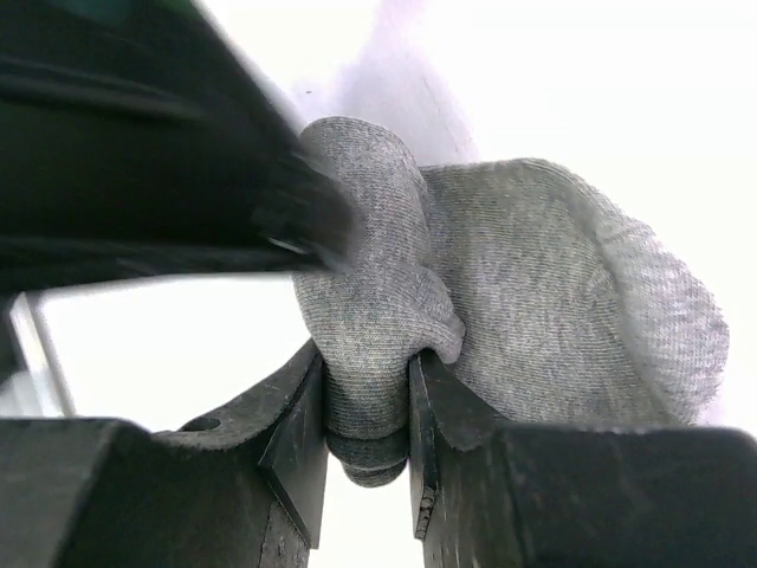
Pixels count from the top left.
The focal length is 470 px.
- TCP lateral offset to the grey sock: Right: 3.8 cm
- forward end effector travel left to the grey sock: 0.6 cm
